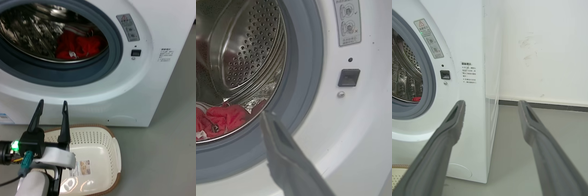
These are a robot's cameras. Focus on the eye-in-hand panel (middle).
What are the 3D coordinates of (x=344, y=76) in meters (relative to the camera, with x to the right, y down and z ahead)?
(0.058, -0.026, 0.312)

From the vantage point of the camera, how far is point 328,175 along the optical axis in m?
0.359

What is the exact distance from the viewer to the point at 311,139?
1.138 ft

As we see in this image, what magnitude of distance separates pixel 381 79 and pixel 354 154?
0.108m

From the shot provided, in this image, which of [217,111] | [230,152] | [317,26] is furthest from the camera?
[217,111]

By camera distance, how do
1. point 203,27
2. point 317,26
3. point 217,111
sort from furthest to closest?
point 203,27 → point 217,111 → point 317,26

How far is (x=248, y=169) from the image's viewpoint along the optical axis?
0.341 meters

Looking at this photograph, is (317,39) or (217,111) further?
(217,111)

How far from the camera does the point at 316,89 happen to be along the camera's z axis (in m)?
0.313

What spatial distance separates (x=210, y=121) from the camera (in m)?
0.473

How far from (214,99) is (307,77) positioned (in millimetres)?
459

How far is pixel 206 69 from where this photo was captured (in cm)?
63.0

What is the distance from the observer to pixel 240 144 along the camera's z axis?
1.163 ft

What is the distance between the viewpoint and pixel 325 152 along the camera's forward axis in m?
0.359

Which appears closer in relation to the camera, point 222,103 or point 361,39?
point 361,39

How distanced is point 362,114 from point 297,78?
4.01 inches

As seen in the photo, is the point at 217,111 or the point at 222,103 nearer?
the point at 217,111

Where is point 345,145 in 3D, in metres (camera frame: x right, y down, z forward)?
(0.067, 0.065, 0.350)

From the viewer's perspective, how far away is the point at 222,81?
0.666 meters

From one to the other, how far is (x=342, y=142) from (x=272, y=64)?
0.373 m

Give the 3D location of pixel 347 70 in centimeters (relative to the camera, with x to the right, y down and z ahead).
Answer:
(6.0, -3.2, 30.7)

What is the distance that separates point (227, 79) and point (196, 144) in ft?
1.024

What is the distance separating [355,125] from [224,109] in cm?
25.1
